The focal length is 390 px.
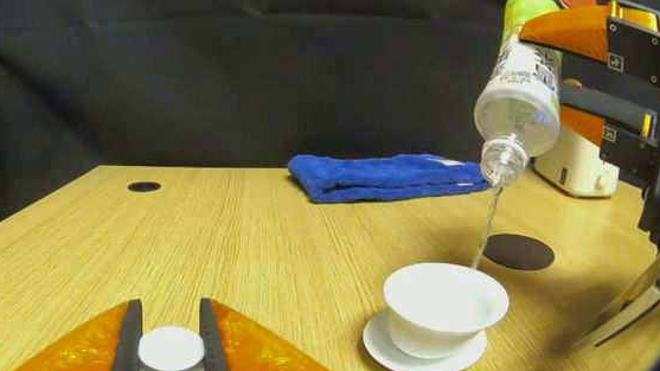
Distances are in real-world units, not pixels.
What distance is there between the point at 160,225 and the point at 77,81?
0.436 meters

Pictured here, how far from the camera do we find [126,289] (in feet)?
0.970

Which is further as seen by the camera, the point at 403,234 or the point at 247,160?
the point at 247,160

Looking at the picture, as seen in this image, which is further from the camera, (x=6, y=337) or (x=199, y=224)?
(x=199, y=224)

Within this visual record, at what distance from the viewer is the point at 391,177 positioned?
0.636 metres

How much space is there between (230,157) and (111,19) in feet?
1.317

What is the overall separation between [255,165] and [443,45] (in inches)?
18.65

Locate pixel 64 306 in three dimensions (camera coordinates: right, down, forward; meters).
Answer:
(-0.206, 0.125, 0.244)

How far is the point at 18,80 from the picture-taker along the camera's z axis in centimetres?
55.8

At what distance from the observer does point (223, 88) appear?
0.668 metres

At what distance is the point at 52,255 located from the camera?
31.9cm

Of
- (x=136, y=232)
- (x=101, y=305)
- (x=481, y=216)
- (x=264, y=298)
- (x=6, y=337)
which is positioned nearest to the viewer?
(x=6, y=337)

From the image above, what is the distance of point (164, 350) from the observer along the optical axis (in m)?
0.105

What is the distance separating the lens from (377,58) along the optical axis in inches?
27.07

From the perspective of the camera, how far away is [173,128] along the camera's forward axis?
68.1 cm

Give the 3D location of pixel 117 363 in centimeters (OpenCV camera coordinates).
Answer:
(-5.6, 6.3, 9.0)

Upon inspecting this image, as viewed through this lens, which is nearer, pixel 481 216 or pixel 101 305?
pixel 101 305

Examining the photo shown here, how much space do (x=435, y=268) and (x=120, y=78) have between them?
66.9 centimetres

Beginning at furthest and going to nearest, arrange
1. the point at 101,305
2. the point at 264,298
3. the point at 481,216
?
the point at 481,216
the point at 264,298
the point at 101,305

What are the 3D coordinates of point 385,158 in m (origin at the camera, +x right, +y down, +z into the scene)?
(0.110, -0.056, 0.735)

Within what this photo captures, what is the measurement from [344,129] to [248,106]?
0.631ft

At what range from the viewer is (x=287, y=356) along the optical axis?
0.370ft

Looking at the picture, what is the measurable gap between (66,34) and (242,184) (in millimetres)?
500
